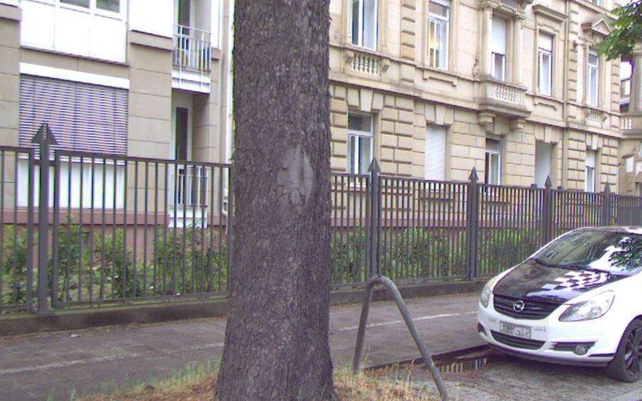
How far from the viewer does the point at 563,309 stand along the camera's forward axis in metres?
6.42

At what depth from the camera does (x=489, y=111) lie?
21.8 meters

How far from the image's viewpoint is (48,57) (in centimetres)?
1349

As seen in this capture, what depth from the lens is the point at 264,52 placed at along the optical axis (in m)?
4.18

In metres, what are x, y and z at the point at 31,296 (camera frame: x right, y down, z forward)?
(-3.17, 1.02, 7.68)

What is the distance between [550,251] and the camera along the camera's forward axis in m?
7.95

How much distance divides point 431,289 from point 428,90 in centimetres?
1001

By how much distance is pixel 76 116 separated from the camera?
13.9 meters

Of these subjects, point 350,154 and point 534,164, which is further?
point 534,164

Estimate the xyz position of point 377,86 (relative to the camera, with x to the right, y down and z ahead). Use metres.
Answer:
(1.55, -2.99, 18.85)

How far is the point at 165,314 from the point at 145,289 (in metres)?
0.56

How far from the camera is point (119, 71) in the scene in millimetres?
14381

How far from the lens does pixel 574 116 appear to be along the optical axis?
1006 inches

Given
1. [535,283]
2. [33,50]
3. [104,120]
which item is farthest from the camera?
[104,120]

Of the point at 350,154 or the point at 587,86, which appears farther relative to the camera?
the point at 587,86

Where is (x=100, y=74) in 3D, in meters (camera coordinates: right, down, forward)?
(-4.44, -2.44, 14.15)

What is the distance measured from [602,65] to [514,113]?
6.69m

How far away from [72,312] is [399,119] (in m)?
13.2

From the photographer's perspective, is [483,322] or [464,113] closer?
[483,322]

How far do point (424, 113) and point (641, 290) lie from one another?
1419 cm

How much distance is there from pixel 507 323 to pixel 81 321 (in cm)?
466

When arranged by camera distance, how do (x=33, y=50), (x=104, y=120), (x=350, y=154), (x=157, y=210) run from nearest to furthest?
(x=157, y=210), (x=33, y=50), (x=104, y=120), (x=350, y=154)

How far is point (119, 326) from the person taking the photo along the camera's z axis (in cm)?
796
